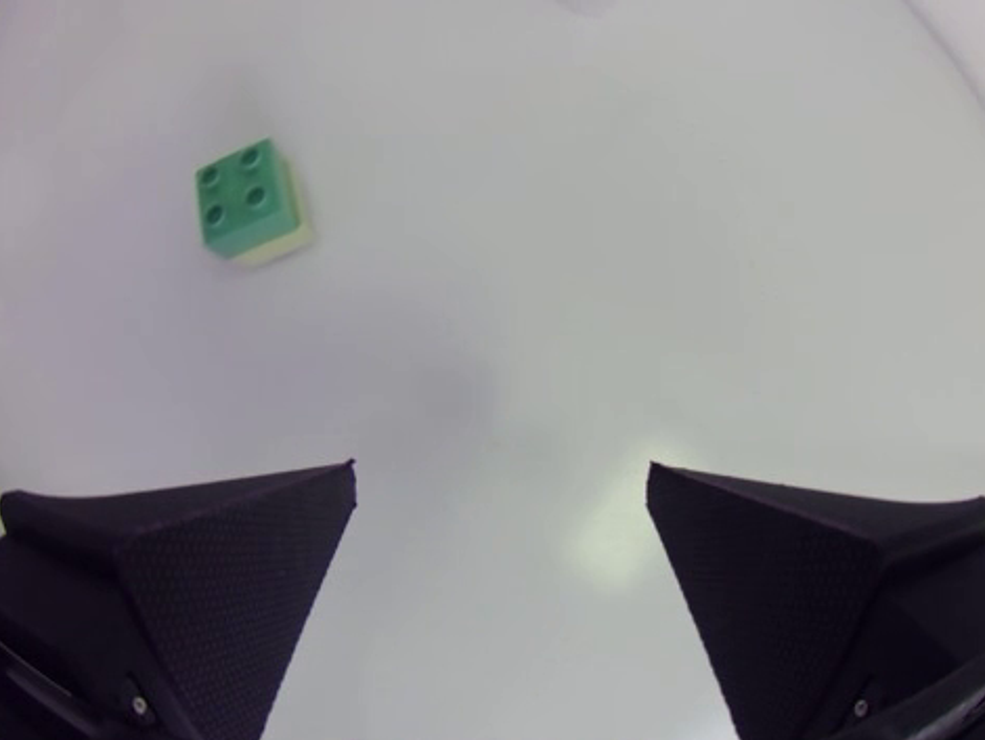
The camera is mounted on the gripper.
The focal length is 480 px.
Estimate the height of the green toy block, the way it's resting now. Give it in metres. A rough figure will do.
0.05 m
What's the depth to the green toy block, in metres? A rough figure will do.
0.14 m
